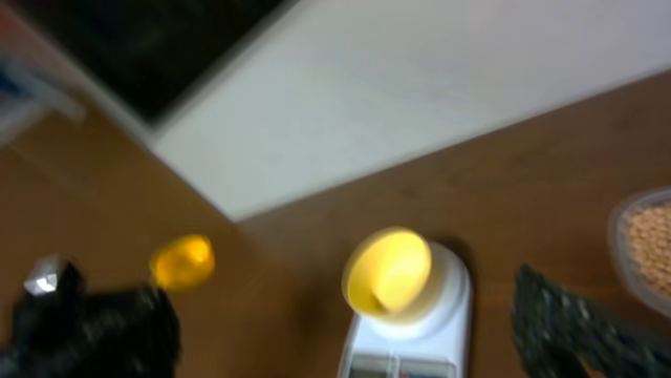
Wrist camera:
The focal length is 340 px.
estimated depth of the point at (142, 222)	96.1 cm
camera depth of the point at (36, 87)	86.1 cm
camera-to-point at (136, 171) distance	98.7 cm
